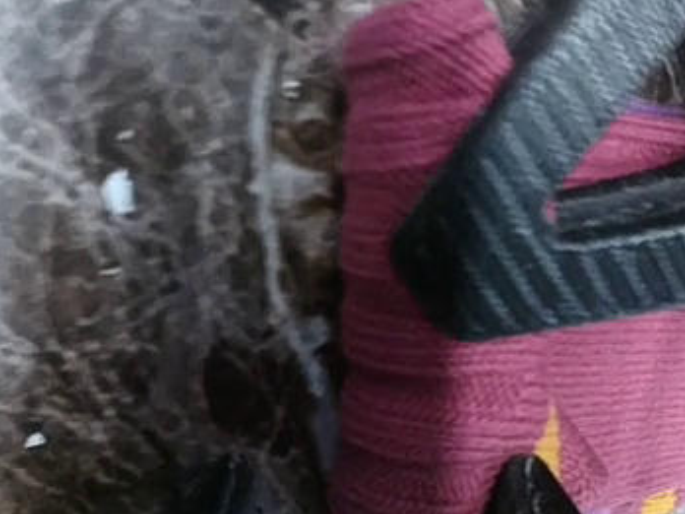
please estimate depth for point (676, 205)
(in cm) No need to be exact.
7 cm

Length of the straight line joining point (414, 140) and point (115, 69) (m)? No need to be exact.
0.04 m

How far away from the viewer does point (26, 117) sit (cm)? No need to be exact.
7 cm

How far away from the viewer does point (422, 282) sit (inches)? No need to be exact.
3 in

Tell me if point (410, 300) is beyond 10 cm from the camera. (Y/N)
N

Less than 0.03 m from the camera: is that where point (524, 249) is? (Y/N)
N

